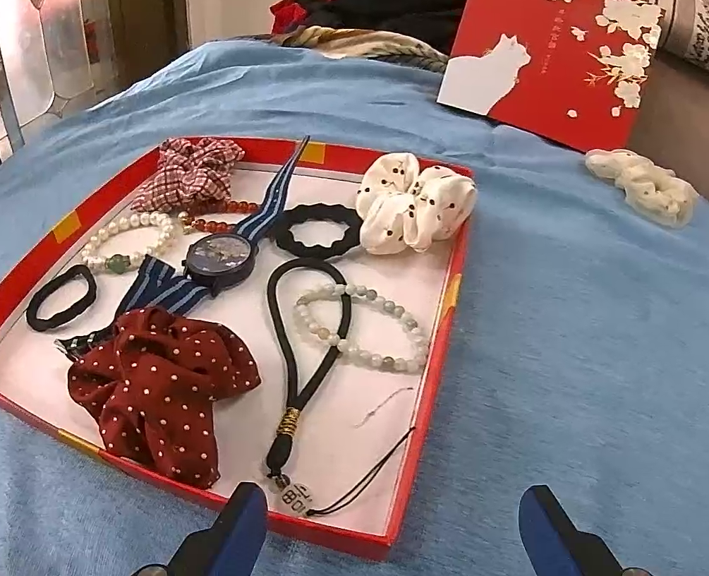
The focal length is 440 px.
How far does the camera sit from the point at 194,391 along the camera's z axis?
0.135 meters

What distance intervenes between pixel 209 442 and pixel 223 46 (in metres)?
0.679

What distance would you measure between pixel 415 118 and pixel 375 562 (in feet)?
1.462

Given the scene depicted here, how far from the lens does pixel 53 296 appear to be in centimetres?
22.4

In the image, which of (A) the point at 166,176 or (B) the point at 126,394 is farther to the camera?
(A) the point at 166,176

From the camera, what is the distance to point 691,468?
16.0 cm

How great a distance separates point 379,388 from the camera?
7.40 inches

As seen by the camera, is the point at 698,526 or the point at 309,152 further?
the point at 309,152

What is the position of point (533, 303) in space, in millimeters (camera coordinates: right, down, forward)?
(107, 6, 245)

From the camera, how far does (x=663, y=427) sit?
0.587 feet

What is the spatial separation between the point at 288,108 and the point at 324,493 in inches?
17.14

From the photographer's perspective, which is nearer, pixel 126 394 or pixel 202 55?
pixel 126 394

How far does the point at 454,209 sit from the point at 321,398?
12.9 centimetres

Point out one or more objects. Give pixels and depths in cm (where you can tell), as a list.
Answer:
- white dotted scrunchie (413, 203): 23.7 cm
- shallow red tray (433, 373): 17.2 cm
- white cat (492, 80): 46.8 cm
- pale bead bracelet (360, 327)
- dark red dotted scrunchie (160, 383): 12.9 cm
- striped-strap watch (223, 260): 23.1 cm

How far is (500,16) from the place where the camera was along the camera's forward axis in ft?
1.429

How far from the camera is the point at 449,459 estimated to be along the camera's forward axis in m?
0.167

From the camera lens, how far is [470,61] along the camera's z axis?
1.542 ft

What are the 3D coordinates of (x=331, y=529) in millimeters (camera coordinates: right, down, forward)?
(-8, 75, 120)
